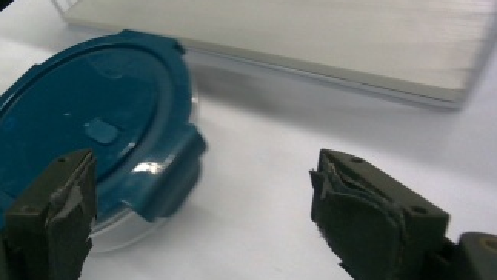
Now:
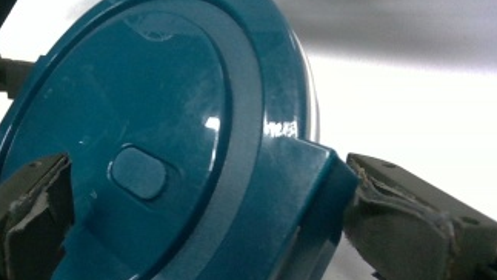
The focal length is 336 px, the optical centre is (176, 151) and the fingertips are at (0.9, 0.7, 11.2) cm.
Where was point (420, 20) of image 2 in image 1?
[264, 94]
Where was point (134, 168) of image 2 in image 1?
[100, 129]
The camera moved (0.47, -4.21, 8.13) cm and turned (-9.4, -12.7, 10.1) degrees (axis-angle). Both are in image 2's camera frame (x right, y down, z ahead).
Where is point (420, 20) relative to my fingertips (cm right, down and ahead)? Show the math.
In image 1: (264, 94)
Lens distortion: small
Without the rotation = (264, 94) rotated by (9.4, 12.7, -10.1) degrees = (338, 3)
Disparity in x = 338 − 420 = -82 px
Pixels from centre = 338 − 176 = 162 px
Depth = (focal length × move right − pixels from centre × move ahead) ÷ disparity = (336 × 0.47 − 162 × 8.13) ÷ (-82) = (157.92 − 1317.06) ÷ (-82) = -1159.14 ÷ (-82) = 14.1 cm
Right of the camera ≈ 10.4 cm
Down from the camera ≈ -5.6 cm
Offset = (right, down, depth) − fingertips = (10.4, -5.6, 14.1) − (0.9, 0.7, 11.2) = (9.5, -6.3, 2.9) cm
Between the fingers? no
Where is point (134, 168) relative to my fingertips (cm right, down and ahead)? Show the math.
In image 1: (100, 129)
Lens distortion: small
Without the rotation = (100, 129) rotated by (9.4, 12.7, -10.1) degrees = (167, 81)
Disparity in y = 81 − 168 = -87 px
Pixels from centre = 81 − 151 = -70 px
Depth = (focal length × move down − pixels from centre × move ahead) ÷ disparity = (336 × (-4.21) − (-70) × 8.13) ÷ (-87) = (-1414.56 − (-569.1)) ÷ (-87) = -845.46 ÷ (-87) = 9.7 cm
Right of the camera = (x − centre x) × depth ÷ focal length = (134 − 176) × 9.7 ÷ 336 = -1.2 cm
Down from the camera = (y − centre y) × depth ÷ focal length = (168 − 151) × 9.7 ÷ 336 = 0.5 cm
Offset = (right, down, depth) − fingertips = (-1.2, 0.5, 9.7) − (0.9, 0.7, 11.2) = (-2.1, -0.2, -1.5) cm
Between the fingers? maybe
